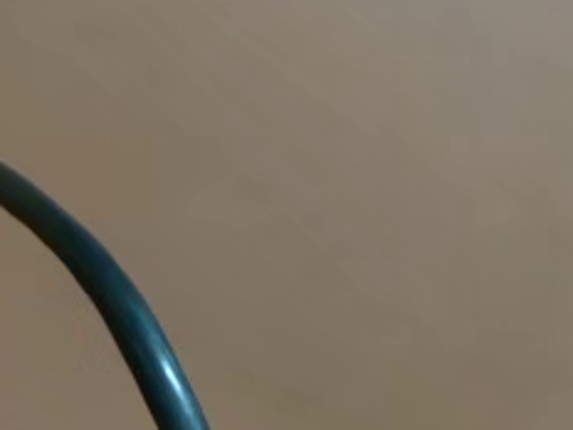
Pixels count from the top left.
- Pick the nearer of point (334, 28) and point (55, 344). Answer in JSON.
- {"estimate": "point (334, 28)"}
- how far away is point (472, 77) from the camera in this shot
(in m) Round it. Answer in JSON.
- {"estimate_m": 0.55}
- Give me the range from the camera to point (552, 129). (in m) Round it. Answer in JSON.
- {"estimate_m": 0.56}
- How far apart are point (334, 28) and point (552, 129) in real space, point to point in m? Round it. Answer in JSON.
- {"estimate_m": 0.16}
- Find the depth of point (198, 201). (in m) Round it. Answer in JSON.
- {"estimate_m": 0.60}
